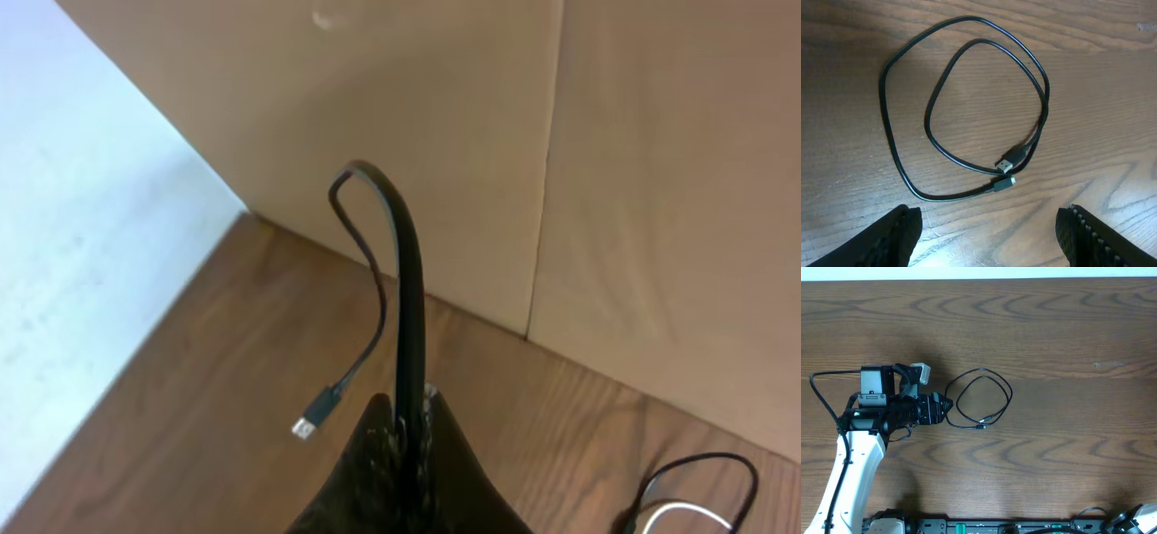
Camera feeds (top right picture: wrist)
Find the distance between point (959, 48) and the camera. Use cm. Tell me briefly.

Point (959, 48) sits 24.7 centimetres from the camera.

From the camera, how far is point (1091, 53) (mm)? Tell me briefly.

The distance between the lens and point (1091, 53) is 341 millimetres.

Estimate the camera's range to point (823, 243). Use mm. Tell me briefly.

The z-distance from the camera to point (823, 243) is 184 millimetres.

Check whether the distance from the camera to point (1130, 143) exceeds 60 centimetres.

no

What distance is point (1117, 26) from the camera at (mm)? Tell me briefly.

Point (1117, 26) lies at roughly 377 millimetres from the camera.

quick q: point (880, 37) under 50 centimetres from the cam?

yes

